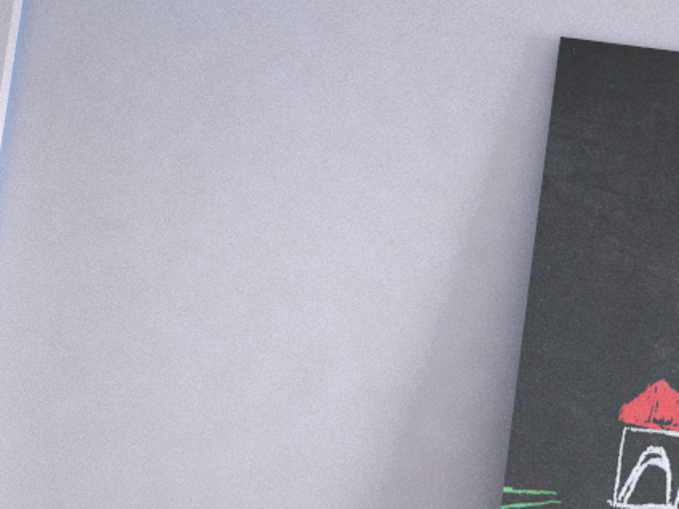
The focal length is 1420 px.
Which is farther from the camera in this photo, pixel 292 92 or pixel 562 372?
pixel 292 92

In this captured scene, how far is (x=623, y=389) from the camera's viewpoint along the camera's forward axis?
125 inches

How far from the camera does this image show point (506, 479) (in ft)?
10.3

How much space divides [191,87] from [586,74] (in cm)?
94

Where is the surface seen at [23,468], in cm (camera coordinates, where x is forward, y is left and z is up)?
(338, 74, -51)

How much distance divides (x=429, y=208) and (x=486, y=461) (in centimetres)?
61

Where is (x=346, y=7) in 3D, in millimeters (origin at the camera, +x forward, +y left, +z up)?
(3477, -21, 590)

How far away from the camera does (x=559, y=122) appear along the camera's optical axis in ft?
10.9

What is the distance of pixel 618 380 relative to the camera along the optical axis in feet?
10.4

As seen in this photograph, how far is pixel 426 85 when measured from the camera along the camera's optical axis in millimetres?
3431

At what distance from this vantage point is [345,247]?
339 centimetres

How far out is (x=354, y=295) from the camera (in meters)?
3.37

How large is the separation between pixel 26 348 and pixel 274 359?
1.93 ft

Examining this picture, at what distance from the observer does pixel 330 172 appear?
3.42m

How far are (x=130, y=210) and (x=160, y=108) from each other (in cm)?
26

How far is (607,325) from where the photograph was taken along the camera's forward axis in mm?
3208

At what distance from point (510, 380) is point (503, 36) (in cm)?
83

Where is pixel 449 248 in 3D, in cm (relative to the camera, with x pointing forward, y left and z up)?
(337, -26, 1)

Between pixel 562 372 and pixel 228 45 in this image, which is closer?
pixel 562 372

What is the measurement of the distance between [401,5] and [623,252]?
0.81 m

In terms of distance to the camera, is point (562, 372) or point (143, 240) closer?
point (562, 372)
